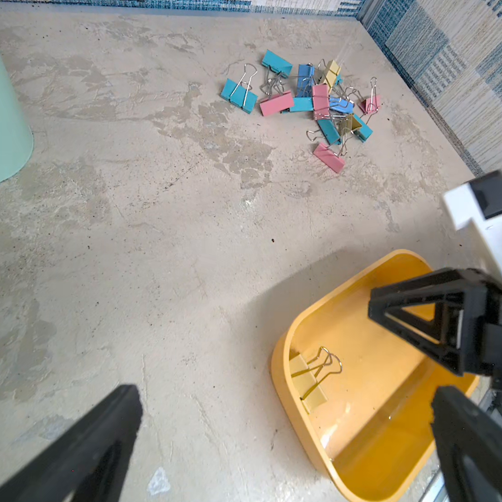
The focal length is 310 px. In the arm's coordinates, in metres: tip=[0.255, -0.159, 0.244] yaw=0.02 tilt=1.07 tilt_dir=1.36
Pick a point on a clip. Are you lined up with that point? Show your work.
Clip: pixel (238, 99)
Going straight down, the gripper lands at: (190, 418)
Offset right in the image ≈ 0.002 m
Offset up in the image ≈ 0.389 m
Image right, in the arm's axes = (cos(yaw), sin(yaw)) = (cos(0.02), sin(0.02)) = (1.000, 0.020)
Image up, in the arm's axes = (-sin(yaw), cos(yaw)) = (-0.020, 1.000)
Move = offset right * image right + offset up * image up = 0.002 * (1.000, 0.020) + 0.389 * (-0.020, 1.000) = (-0.006, 0.389) m
Goal = tip + move = (0.255, -0.159) + (-0.006, 0.389) = (0.249, 0.230) m
Distance to move = sqrt((-0.006)^2 + 0.389^2) = 0.389 m
Lined up (within 0.02 m)? 0.389 >= 0.02, so no
